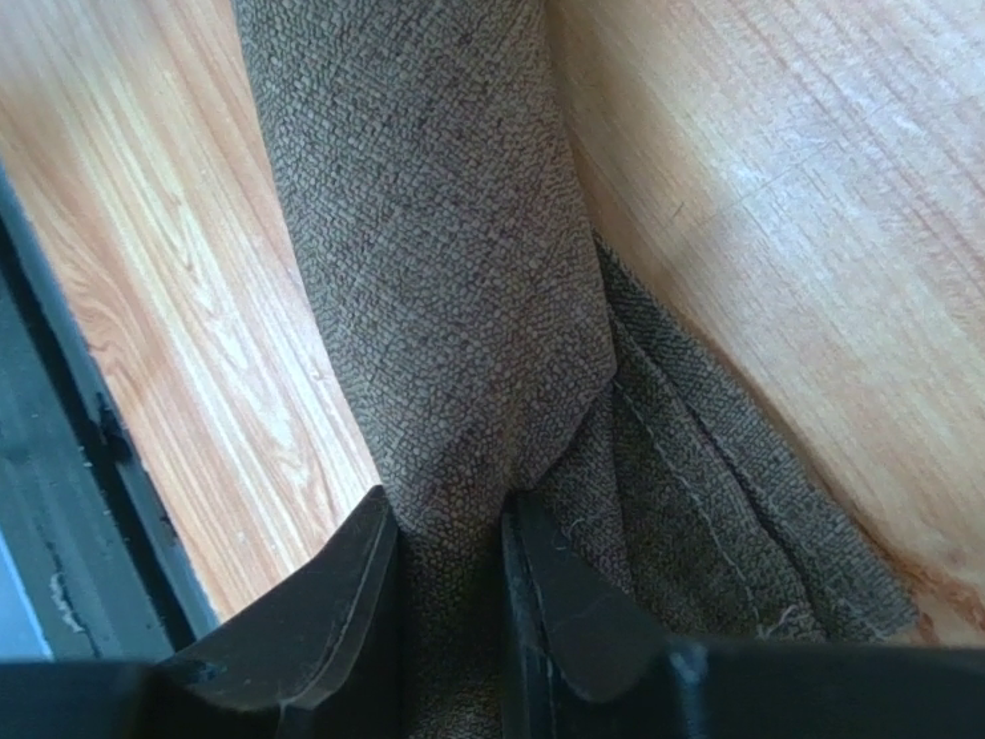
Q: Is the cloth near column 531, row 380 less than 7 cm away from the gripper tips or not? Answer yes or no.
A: Yes.
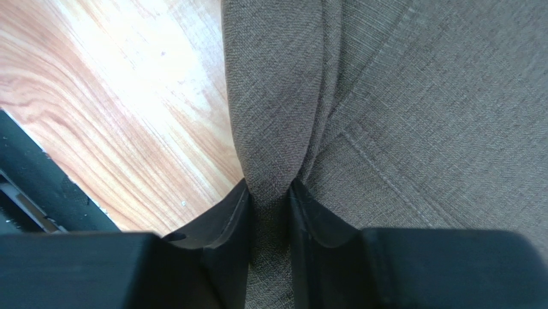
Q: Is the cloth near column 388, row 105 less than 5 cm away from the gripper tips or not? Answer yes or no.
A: No.
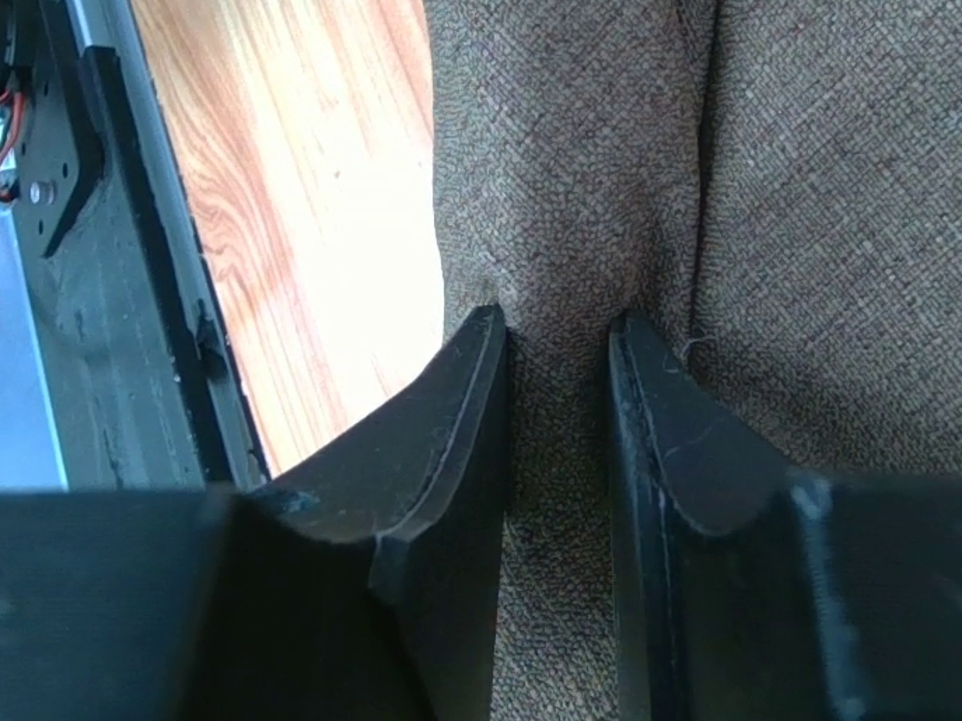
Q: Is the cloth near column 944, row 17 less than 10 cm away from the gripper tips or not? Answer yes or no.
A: Yes.
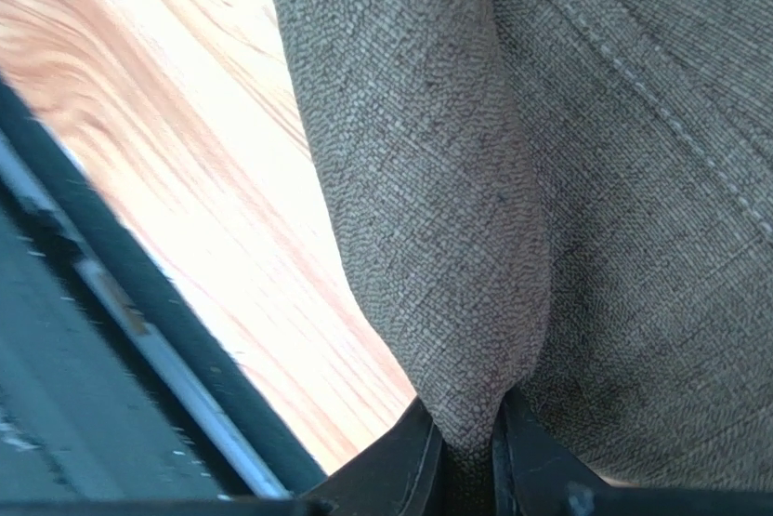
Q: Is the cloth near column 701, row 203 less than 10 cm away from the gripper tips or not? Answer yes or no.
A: Yes.
